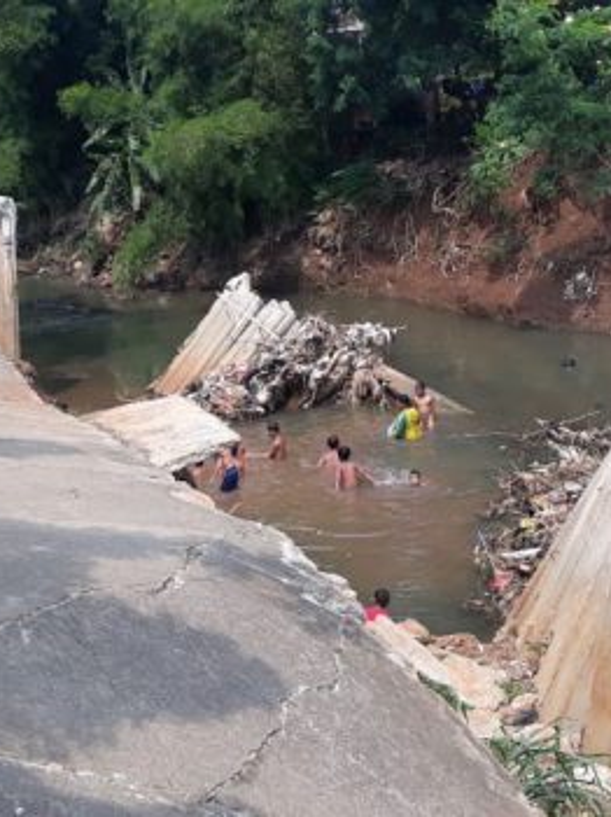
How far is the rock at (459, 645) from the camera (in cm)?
973.4
